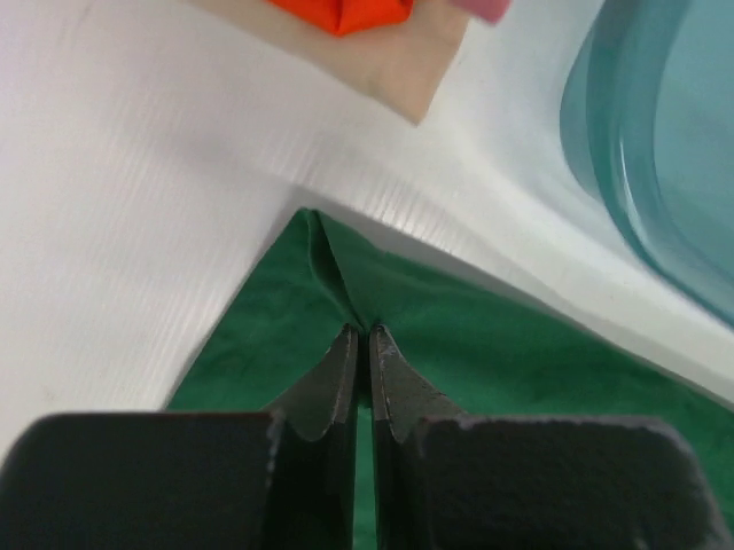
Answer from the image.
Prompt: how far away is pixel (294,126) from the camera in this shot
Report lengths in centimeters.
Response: 20.6

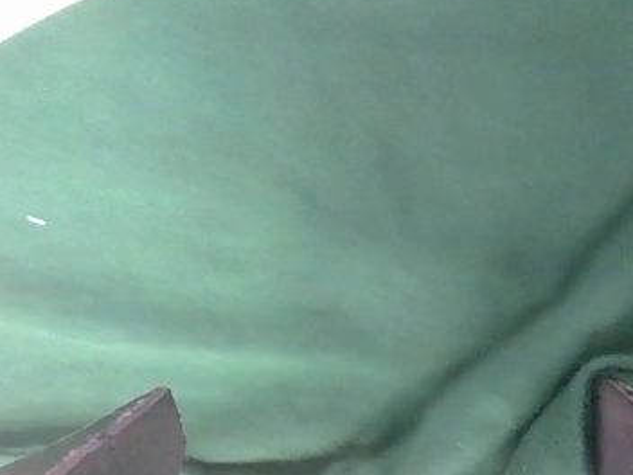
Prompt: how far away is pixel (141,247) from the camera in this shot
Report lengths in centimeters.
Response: 21.3

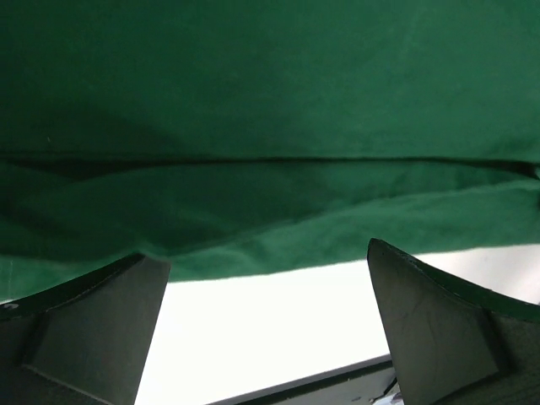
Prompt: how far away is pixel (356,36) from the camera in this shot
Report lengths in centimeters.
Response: 14.6

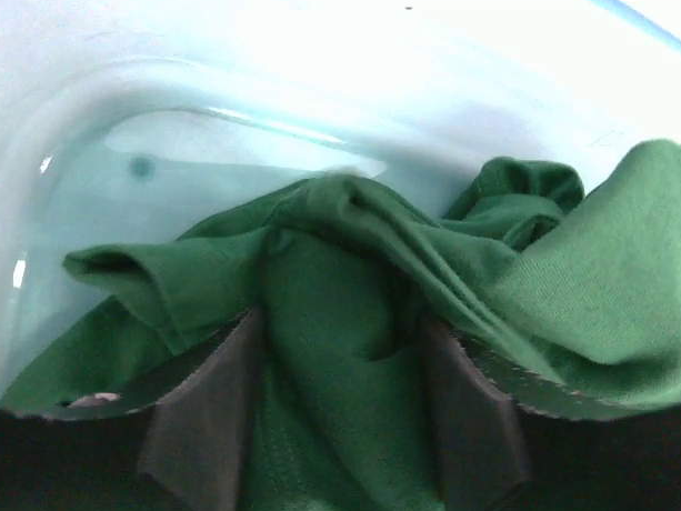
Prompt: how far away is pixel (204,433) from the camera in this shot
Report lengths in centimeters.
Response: 8.4

